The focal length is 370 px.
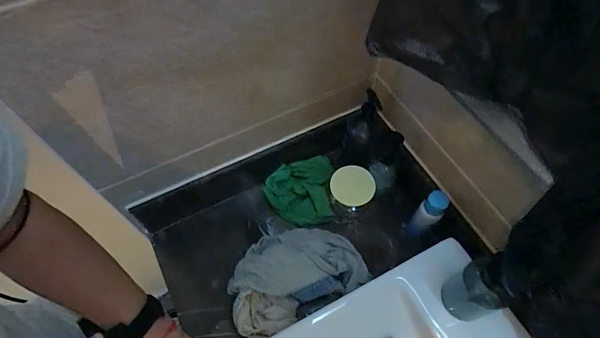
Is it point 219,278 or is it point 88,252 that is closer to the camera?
point 88,252

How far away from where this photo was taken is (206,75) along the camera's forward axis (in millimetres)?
525

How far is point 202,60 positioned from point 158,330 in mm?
347

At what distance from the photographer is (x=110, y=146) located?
21.28 inches

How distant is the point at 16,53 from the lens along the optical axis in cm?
38.3

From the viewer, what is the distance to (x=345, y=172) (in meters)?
0.71

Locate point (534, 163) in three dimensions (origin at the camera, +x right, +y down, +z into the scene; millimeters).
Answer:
(277, -6, 433)

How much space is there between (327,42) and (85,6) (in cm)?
34.9

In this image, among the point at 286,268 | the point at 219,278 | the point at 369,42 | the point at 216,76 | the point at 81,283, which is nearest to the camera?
the point at 81,283

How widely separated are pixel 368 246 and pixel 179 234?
38.7 cm

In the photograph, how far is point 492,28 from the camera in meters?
0.37

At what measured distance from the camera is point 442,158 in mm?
658

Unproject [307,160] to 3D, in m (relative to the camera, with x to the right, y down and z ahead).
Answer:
(0.018, -0.018, 0.809)

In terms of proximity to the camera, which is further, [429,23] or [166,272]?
[166,272]

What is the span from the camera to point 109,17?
0.40m

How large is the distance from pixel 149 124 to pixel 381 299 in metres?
0.43

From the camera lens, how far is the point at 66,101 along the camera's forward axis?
0.46 meters

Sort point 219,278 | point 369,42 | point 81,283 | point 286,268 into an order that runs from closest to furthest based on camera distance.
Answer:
point 81,283 < point 369,42 < point 286,268 < point 219,278

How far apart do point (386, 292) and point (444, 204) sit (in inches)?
7.61

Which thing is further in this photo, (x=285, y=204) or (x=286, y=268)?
(x=285, y=204)

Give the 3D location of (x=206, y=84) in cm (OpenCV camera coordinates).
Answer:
(-13.3, -11.8, 53.2)

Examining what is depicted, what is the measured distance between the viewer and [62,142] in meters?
0.49

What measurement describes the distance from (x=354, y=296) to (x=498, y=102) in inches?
13.13
